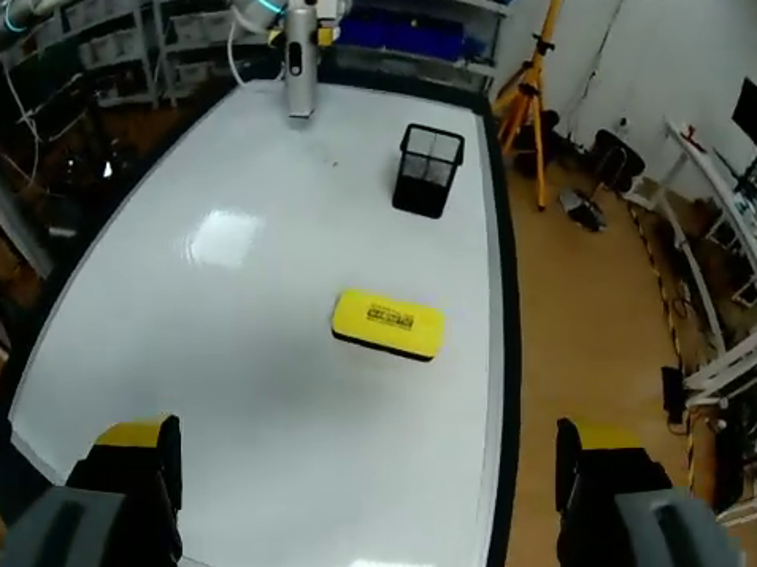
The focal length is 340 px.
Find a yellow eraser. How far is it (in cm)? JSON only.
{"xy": [408, 329], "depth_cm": 32.7}
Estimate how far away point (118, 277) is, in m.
0.36
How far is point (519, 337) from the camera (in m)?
0.36
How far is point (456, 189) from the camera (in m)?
0.50
